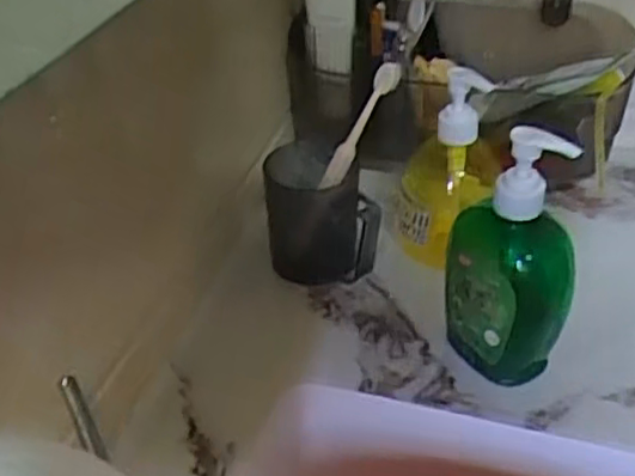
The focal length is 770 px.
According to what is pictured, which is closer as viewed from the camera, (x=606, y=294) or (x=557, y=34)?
(x=606, y=294)

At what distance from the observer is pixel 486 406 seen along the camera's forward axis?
554 mm

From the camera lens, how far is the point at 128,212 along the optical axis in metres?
0.708

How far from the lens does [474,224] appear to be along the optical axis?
1.736ft

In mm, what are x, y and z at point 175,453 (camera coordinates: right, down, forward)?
(-98, 149, 528)

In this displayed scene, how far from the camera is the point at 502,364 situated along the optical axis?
0.553m

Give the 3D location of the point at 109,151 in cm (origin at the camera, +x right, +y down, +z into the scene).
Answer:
(-18.8, -7.8, 69.1)

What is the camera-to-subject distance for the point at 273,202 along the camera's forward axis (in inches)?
24.95

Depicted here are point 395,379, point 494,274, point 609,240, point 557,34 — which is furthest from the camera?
point 557,34

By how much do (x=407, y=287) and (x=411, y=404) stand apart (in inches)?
5.85

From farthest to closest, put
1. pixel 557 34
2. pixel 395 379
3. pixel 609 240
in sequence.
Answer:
1. pixel 557 34
2. pixel 609 240
3. pixel 395 379

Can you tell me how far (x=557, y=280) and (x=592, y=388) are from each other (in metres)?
0.095

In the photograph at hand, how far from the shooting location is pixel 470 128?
0.603 m

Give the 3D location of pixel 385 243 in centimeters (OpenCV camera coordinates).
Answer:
(5.7, 0.5, 65.5)

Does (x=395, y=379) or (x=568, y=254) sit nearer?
(x=568, y=254)

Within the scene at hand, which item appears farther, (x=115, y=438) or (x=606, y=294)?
(x=606, y=294)

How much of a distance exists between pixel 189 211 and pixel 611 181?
0.411 meters

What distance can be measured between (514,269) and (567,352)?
0.349ft

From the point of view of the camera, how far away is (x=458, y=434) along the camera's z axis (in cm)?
55.5

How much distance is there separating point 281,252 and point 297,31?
0.246m

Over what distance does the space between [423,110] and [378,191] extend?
11.7 centimetres

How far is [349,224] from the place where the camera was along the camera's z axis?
0.629 m

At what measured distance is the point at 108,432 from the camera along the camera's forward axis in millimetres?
551
